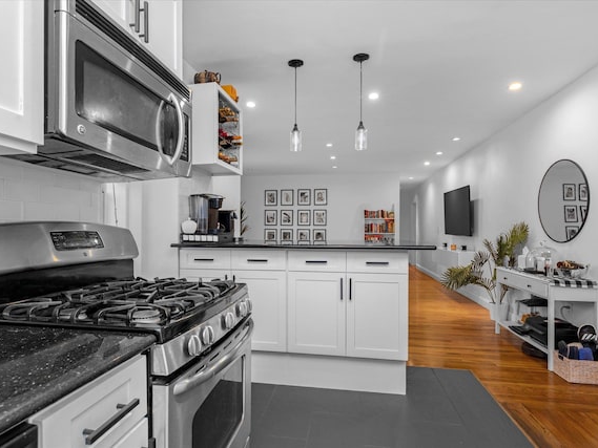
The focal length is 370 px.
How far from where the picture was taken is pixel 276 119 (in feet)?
15.2

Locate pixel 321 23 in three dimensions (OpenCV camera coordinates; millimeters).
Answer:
(145, -1335, 2480)

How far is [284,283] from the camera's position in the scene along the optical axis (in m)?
2.62

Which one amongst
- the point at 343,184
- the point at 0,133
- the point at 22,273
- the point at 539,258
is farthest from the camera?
the point at 343,184

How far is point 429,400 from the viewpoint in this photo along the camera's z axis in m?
2.46

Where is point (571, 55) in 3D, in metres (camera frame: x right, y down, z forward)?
(2.13, -1.32, 2.97)

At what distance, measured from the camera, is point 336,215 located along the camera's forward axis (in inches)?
366

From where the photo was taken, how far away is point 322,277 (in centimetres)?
258

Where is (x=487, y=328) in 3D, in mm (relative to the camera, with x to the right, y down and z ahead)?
(2182, 1221, 4386)

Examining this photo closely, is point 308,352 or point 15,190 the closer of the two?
point 15,190

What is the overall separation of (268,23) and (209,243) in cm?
156

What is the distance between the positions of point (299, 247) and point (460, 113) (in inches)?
121

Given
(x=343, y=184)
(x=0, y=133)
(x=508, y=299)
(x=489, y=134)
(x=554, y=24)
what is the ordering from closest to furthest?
1. (x=0, y=133)
2. (x=554, y=24)
3. (x=508, y=299)
4. (x=489, y=134)
5. (x=343, y=184)

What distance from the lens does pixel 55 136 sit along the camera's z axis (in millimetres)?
1021

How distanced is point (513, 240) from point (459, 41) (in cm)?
253

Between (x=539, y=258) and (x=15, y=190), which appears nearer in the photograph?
(x=15, y=190)

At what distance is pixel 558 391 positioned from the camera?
270cm

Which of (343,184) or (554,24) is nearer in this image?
(554,24)

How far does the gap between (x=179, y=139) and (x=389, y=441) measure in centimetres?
186

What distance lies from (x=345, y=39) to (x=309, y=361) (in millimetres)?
2320

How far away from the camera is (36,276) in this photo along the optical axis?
1260mm

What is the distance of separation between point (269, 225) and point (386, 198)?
9.86 feet

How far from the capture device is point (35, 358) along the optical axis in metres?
0.74
